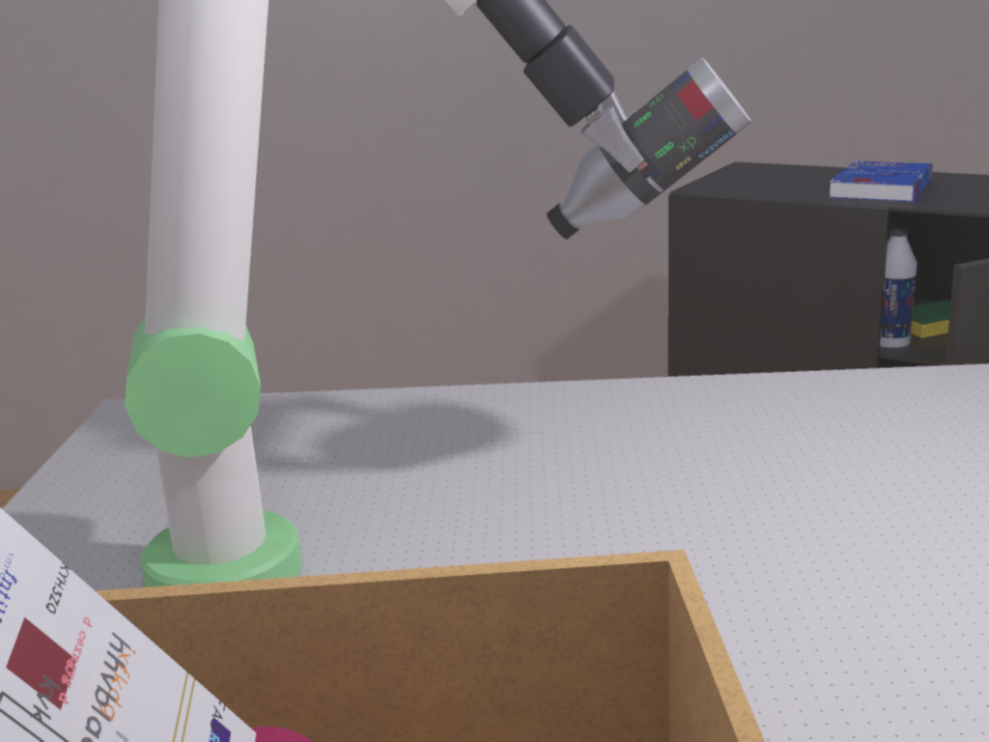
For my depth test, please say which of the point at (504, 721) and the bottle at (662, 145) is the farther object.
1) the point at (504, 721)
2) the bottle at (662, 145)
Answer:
2) the bottle at (662, 145)
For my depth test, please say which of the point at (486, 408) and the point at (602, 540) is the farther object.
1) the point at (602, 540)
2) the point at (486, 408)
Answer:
2) the point at (486, 408)
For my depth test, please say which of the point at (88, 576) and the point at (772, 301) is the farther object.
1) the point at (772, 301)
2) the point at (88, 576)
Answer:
1) the point at (772, 301)
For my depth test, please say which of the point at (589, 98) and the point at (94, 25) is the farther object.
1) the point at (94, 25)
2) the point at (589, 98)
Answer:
1) the point at (94, 25)
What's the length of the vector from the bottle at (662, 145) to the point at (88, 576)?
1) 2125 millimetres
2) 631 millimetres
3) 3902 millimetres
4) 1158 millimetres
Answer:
2) 631 millimetres
